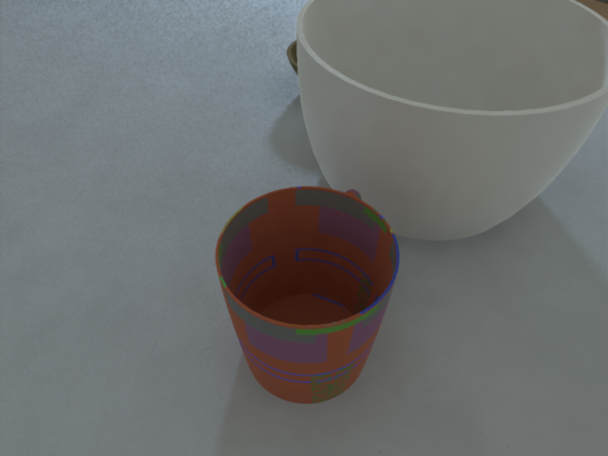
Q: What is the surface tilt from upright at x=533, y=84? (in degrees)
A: 9 deg
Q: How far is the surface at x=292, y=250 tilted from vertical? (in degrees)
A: 4 deg
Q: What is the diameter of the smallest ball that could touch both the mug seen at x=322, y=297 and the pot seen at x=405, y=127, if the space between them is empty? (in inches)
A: 0.8 inches
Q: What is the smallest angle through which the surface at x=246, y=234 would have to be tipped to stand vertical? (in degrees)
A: 2 deg
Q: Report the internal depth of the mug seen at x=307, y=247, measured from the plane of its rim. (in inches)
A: 4.0 inches
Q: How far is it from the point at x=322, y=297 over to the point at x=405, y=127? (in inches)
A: 5.4 inches
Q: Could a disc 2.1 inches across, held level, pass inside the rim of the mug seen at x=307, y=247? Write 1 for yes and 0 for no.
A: 1
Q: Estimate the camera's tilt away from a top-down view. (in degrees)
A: 43 deg
